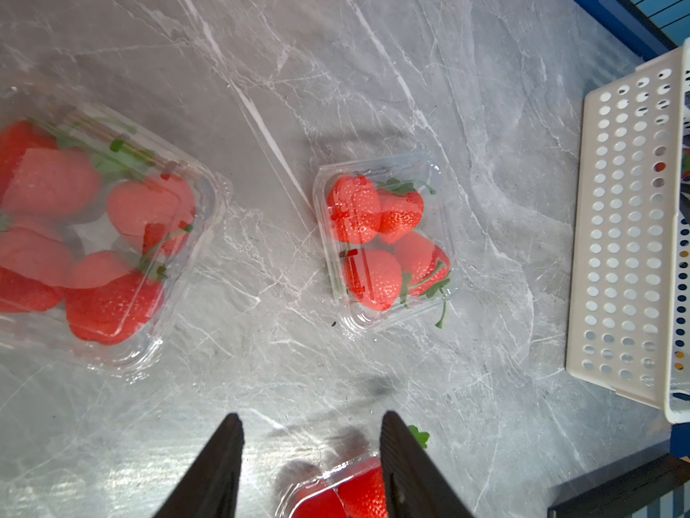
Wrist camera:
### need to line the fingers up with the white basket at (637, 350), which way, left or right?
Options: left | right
right

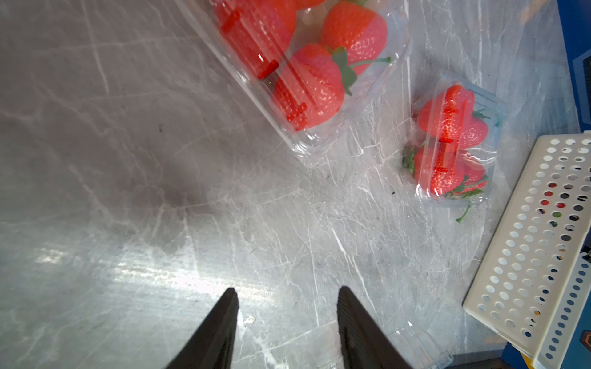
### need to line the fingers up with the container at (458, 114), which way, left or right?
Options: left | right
right

